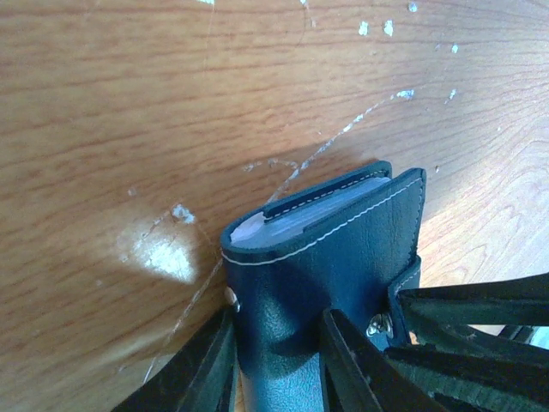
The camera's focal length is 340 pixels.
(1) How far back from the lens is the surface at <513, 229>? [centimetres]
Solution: 25.8 cm
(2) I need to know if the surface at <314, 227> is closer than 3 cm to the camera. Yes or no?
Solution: No
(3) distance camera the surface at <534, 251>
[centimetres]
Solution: 32.6 cm
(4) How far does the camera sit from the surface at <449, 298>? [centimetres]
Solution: 10.4 cm
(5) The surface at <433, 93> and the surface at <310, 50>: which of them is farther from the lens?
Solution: The surface at <433, 93>
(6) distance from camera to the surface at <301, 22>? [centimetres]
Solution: 8.3 cm
